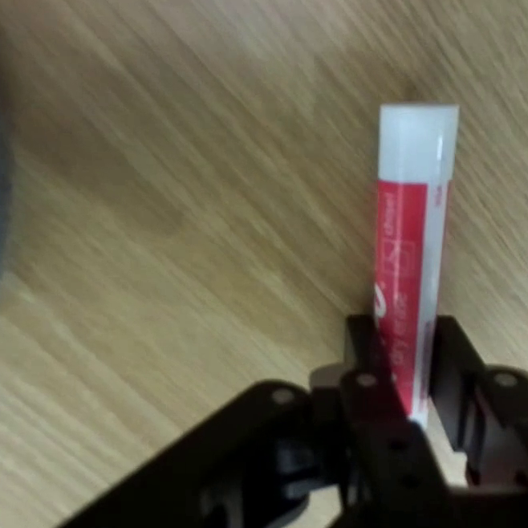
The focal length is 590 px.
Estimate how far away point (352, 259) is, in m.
0.163
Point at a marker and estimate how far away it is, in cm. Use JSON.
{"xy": [418, 125], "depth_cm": 13.4}
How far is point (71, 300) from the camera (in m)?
0.158
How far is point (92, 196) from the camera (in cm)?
14.9
